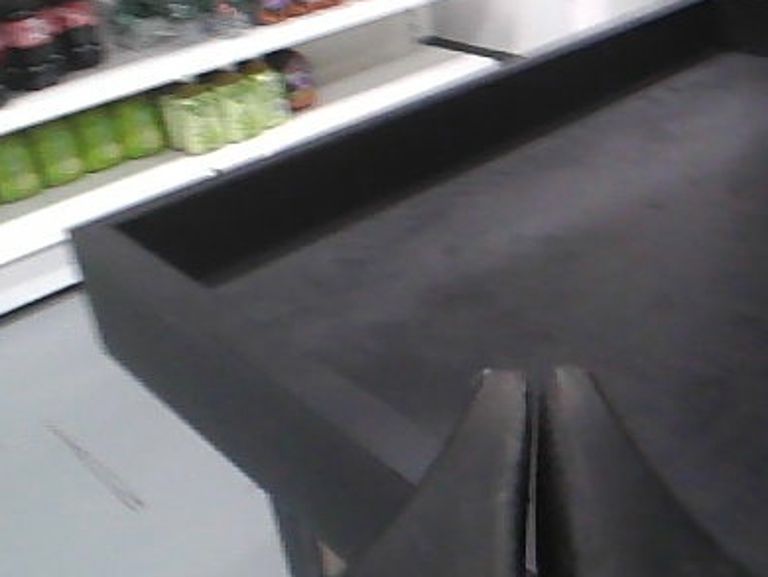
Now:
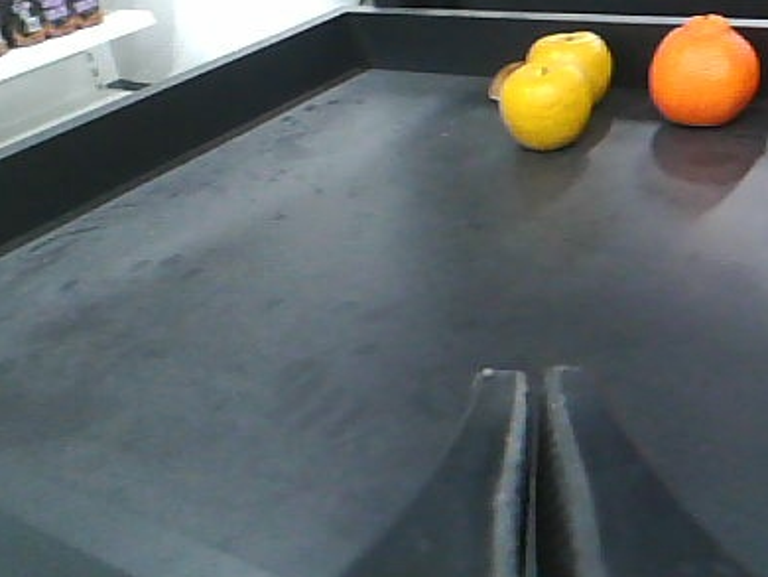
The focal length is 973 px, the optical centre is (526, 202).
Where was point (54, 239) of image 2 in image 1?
[432, 199]
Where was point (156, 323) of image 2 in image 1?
[542, 305]
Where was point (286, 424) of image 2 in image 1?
[697, 448]
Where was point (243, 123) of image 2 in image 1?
[605, 98]
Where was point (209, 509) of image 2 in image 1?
hidden
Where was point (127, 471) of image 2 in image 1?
hidden
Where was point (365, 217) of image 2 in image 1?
[751, 219]
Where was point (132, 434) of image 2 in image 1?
hidden
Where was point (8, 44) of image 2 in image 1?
out of view
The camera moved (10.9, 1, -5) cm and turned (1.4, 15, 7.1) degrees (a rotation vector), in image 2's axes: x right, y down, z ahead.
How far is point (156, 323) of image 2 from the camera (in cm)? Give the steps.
In image 1: (542, 305)
Lens distortion: small
Corrected for the turn = (542, 305) rotated by (-1.4, -15, -7.1) degrees = (297, 346)
Shift in x = 297 - 156 = 141 px
Pixels from centre = 297 - 526 = -229 px
Depth = (focal length · move right - pixels from centre · move ahead) / shift = (973 · 10.9 - (-229) · (-5)) / 141 = (10605.7 - 1145) / 141 = 9460.7 / 141 = 67.1 cm
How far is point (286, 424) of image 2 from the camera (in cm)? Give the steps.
In image 1: (697, 448)
Lens distortion: small
Corrected for the turn = (697, 448) rotated by (-1.4, -15, -7.1) degrees = (472, 462)
Shift in x = 472 - 286 = 186 px
Pixels from centre = 472 - 526 = -54 px
Depth = (focal length · move right - pixels from centre · move ahead) / shift = (973 · 10.9 - (-54) · (-5)) / 186 = (10605.7 - 270) / 186 = 10335.7 / 186 = 55.6 cm
